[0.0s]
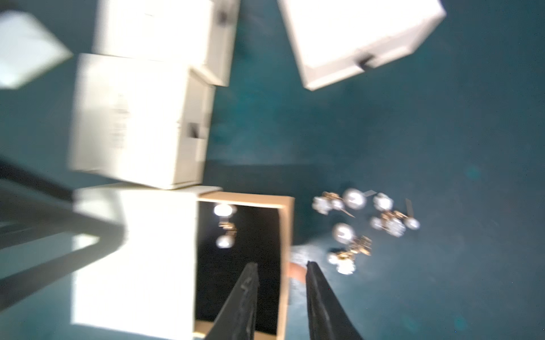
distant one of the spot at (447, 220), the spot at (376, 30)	the spot at (447, 220)
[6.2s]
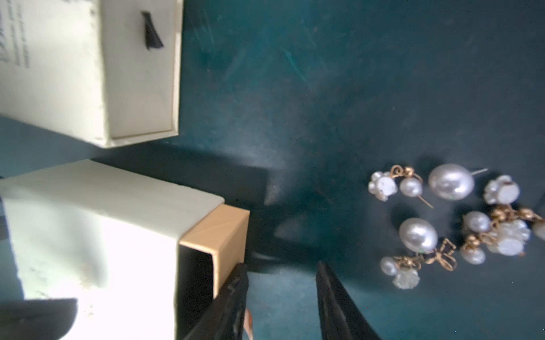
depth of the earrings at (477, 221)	3.2 inches
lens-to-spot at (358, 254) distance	3.9 inches
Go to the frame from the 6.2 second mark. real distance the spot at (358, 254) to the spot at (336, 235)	0.6 inches
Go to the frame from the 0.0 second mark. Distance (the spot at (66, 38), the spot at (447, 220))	14.5 inches
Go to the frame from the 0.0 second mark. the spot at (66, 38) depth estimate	7.3 inches
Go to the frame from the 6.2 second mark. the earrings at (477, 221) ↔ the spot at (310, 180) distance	2.8 inches
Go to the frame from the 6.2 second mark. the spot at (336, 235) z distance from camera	3.9 inches
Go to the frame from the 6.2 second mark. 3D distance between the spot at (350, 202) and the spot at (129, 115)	4.0 inches
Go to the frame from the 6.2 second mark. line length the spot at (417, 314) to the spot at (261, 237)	3.5 inches
